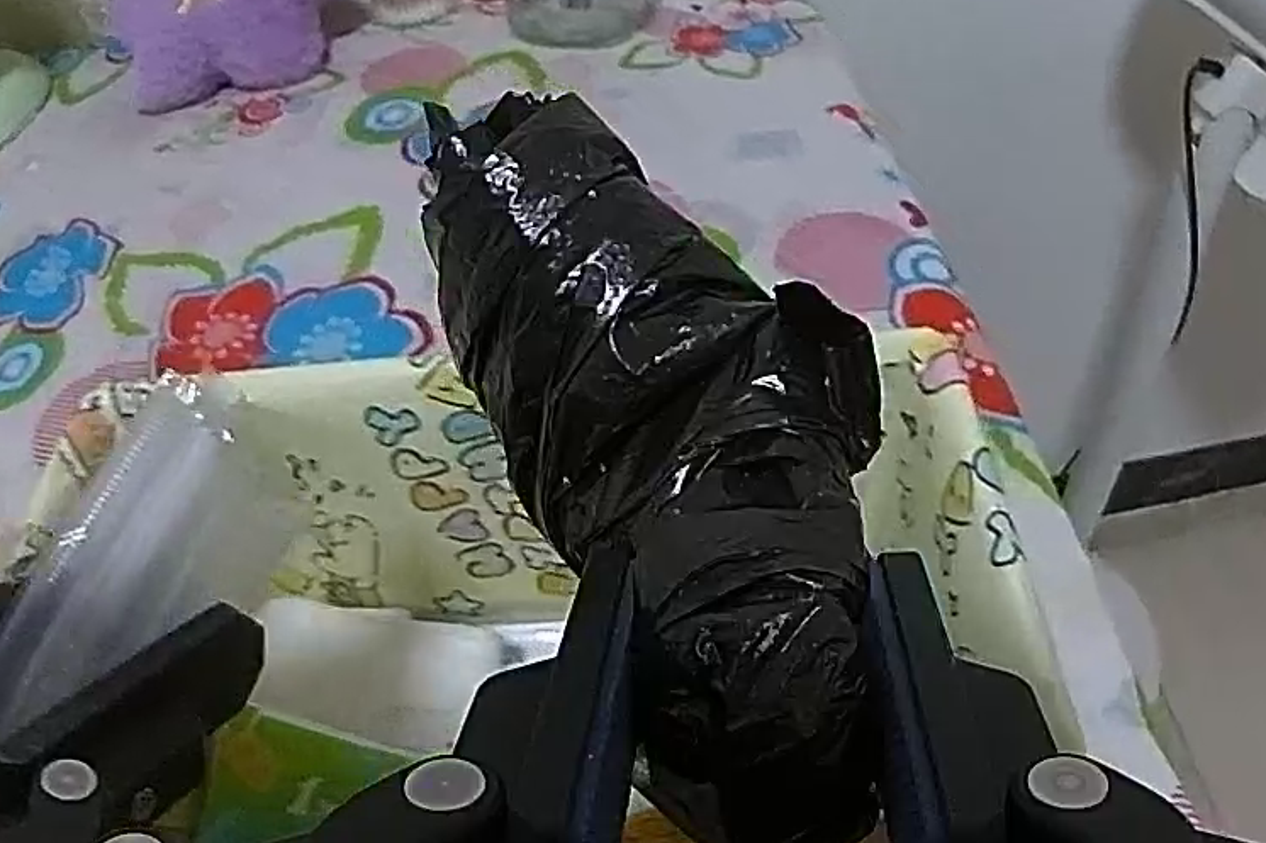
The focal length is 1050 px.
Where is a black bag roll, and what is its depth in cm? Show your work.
Pixel: (677, 413)
Endpoints: (538, 523), (876, 374)
Span in the image = sqrt((876 - 538)^2 + (523 - 374)^2) = 369 px
True span ≈ 4.7 cm
Distance = focal length * true span / span in the image = 1050 * 4.7 / 369 = 13.4 cm
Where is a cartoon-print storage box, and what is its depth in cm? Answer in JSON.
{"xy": [396, 458], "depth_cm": 21.9}
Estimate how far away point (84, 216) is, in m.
0.444
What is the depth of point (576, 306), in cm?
13.0
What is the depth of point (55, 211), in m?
0.447
